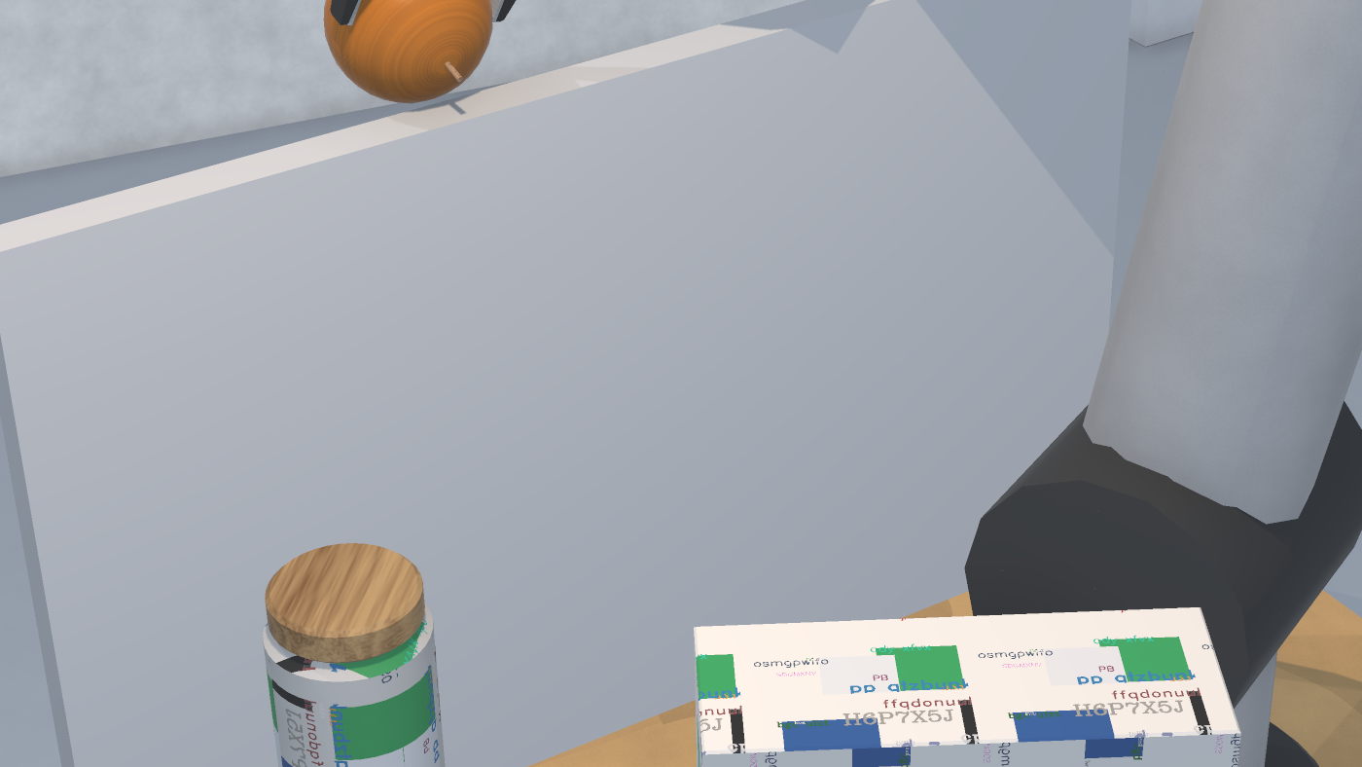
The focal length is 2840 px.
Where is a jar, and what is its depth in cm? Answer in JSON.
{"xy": [352, 661], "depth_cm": 102.6}
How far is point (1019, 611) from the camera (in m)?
1.019
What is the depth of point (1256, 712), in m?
1.050
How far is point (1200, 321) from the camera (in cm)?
94.0
